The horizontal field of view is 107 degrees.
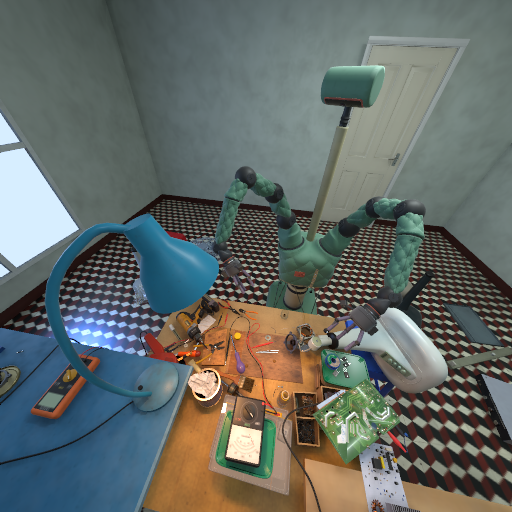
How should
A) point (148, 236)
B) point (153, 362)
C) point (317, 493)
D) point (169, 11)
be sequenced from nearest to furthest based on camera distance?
point (148, 236), point (317, 493), point (153, 362), point (169, 11)

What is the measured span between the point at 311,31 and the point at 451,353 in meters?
3.343

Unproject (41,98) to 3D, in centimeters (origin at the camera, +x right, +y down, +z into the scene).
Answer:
(-186.1, -136.7, 162.6)

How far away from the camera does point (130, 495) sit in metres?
0.479

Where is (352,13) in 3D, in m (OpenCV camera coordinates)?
(0.940, -2.363, 1.826)

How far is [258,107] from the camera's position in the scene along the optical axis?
240.9 centimetres

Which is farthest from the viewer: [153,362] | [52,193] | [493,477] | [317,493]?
[52,193]

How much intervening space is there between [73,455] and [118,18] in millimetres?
3727

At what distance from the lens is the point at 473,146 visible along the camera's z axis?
231.9 cm

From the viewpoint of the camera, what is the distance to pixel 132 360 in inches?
28.10

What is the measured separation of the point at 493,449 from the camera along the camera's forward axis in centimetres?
114.9

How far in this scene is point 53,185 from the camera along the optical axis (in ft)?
5.803

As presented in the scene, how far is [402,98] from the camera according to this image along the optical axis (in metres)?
2.077

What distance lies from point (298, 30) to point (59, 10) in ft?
7.251

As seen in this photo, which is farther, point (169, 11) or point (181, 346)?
point (169, 11)

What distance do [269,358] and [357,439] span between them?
0.390m

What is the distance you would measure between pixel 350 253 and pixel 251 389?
227.1 cm

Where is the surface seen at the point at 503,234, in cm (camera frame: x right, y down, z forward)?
(290.1, -25.2, 219.6)

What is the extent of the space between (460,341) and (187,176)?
12.881 ft

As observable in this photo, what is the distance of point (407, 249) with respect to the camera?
0.666 metres

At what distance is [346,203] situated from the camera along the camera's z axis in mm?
2925

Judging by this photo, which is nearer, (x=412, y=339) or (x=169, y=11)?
(x=412, y=339)
